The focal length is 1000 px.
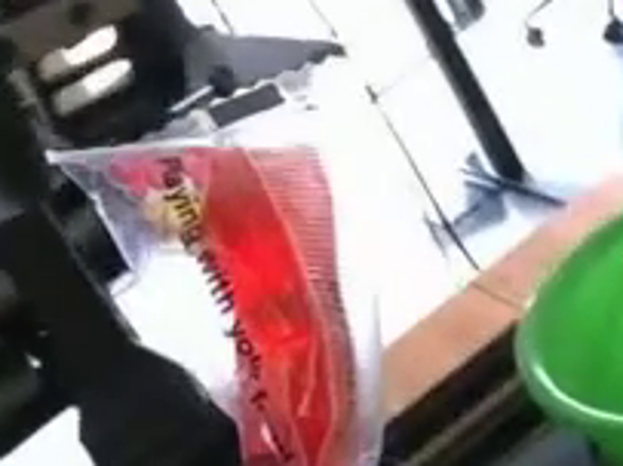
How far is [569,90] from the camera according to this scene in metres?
3.129

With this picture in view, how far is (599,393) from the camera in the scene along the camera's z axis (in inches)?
17.93

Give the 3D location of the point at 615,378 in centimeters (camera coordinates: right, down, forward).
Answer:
(13.9, 6.8, 46.7)

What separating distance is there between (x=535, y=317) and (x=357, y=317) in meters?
0.363

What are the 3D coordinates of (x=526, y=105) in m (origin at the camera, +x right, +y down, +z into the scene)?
(0.652, -0.383, 3.184)

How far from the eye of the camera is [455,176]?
119.71 inches

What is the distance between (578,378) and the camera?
17.61 inches

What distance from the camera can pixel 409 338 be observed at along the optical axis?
0.748 m

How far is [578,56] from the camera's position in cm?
328.1

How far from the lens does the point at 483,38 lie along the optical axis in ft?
11.755

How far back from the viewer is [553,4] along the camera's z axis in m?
3.492

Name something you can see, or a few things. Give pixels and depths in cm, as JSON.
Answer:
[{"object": "red candy", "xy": [256, 283], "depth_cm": 10.1}]
